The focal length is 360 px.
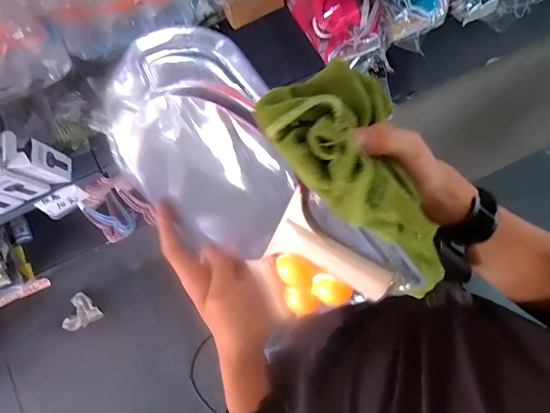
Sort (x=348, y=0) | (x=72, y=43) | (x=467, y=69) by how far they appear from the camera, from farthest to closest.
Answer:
(x=467, y=69)
(x=348, y=0)
(x=72, y=43)

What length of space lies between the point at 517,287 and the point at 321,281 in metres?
0.207

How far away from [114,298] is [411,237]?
68.56 inches

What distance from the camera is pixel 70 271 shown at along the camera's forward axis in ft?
5.378

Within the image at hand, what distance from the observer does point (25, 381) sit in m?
1.475

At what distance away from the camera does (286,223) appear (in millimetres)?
293

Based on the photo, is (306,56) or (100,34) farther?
(306,56)

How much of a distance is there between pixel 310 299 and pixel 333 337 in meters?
0.138

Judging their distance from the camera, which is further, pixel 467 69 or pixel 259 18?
pixel 467 69

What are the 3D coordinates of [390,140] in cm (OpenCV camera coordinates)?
(8.1, -4.6, 24.9)

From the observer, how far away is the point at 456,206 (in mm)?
325

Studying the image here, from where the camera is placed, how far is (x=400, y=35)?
105.0cm

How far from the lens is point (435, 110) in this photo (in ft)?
6.377

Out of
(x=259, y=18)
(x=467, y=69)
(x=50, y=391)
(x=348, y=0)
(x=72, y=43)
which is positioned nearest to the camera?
(x=72, y=43)

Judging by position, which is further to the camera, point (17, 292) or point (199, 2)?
point (17, 292)

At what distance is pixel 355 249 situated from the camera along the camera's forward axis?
0.291 metres

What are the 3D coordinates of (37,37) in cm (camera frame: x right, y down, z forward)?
(-33.1, -23.6, 49.6)

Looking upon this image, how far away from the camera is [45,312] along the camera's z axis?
1560mm

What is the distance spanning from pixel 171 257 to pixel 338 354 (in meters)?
0.230

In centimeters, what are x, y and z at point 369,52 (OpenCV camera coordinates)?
(28.9, -47.0, 108.3)

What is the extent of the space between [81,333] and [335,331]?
61.49 inches

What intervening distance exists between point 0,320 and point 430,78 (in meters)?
2.211

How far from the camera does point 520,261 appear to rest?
346mm
